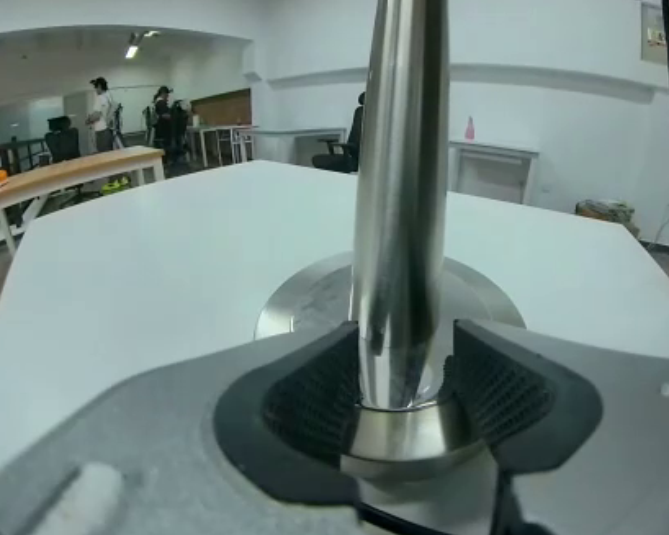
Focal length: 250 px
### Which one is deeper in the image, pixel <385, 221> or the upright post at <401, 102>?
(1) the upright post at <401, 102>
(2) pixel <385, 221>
2

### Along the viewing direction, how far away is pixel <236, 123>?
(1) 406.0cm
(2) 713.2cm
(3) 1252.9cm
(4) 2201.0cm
1

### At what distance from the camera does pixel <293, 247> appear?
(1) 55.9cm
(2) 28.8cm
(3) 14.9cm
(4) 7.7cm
2

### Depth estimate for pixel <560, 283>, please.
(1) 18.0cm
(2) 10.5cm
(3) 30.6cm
1

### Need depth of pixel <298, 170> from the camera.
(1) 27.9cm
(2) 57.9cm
2

